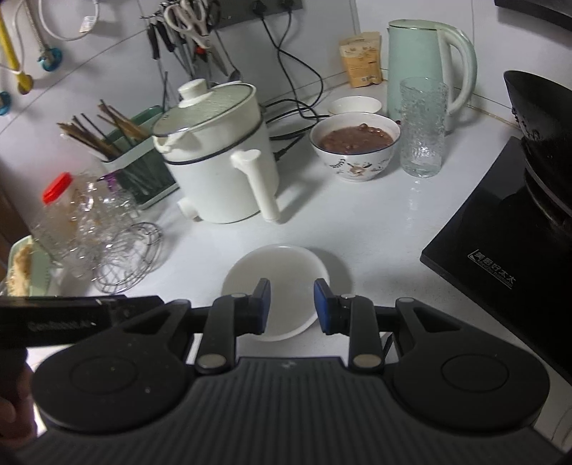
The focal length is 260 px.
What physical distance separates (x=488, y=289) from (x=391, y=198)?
8.09 inches

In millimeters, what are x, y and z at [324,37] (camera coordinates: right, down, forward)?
(103, -547, 654)

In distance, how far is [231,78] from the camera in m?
0.501

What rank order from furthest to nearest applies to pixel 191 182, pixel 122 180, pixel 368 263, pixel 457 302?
1. pixel 122 180
2. pixel 191 182
3. pixel 368 263
4. pixel 457 302

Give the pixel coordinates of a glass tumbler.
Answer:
(421, 129)

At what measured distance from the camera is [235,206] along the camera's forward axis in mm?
404

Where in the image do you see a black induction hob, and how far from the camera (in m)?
(500,251), 0.265 m

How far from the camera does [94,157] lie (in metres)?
0.428

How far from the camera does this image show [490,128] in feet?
1.561

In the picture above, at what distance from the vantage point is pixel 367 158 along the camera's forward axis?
0.366 metres

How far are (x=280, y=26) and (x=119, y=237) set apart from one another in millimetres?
631

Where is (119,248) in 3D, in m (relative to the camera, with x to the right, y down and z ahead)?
(-0.252, 0.043, 0.332)

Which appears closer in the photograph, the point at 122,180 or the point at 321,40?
the point at 122,180

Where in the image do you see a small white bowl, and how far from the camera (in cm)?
(354, 105), 52.8 cm

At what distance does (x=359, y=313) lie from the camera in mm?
83

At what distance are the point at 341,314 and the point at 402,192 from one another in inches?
13.81

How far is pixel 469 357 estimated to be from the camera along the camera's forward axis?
0.049 m

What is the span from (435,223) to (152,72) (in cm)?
63.2

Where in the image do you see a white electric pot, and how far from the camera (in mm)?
[218, 156], 335 mm

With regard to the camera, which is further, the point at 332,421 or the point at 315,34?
the point at 315,34

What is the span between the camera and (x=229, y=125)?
0.320 m
